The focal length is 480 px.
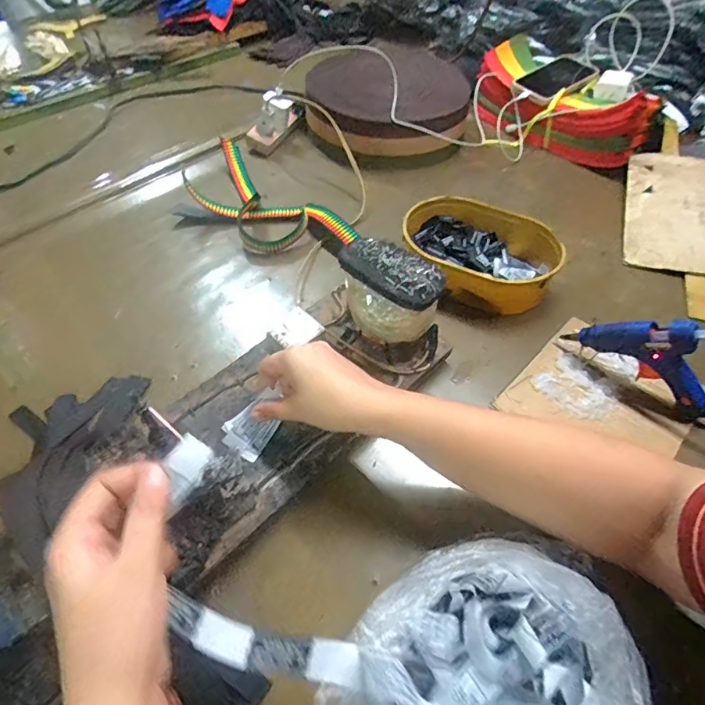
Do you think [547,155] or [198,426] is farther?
[547,155]

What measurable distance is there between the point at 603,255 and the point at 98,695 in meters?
0.674

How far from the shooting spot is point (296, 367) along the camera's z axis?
38.2 cm

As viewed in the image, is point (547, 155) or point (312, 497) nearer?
point (312, 497)

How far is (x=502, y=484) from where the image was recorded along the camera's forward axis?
35.1 cm

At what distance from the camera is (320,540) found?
0.401 metres

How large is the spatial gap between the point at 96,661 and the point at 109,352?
0.397 m

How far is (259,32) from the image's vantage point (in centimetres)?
101.1

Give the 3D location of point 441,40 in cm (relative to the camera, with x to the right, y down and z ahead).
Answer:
(18.1, -63.0, 97.1)

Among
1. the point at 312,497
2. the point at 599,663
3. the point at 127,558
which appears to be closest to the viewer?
the point at 127,558

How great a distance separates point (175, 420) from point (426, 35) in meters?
0.966

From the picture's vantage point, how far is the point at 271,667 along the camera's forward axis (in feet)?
0.933

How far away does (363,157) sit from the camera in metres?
0.721

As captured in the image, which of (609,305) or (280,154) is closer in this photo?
(609,305)

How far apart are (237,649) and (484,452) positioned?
0.671 feet

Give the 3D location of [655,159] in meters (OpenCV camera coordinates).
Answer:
(0.452, -0.287, 0.718)

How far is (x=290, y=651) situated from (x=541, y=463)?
20.5 cm

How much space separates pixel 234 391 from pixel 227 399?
1.1cm

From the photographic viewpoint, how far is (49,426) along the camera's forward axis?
1.450 feet

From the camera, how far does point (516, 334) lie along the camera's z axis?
0.559 meters

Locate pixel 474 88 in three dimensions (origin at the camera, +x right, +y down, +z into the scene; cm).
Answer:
(19.2, -41.4, 75.4)

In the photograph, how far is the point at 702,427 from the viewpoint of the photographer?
0.477m

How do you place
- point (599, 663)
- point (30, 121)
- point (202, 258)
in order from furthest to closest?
point (30, 121), point (202, 258), point (599, 663)
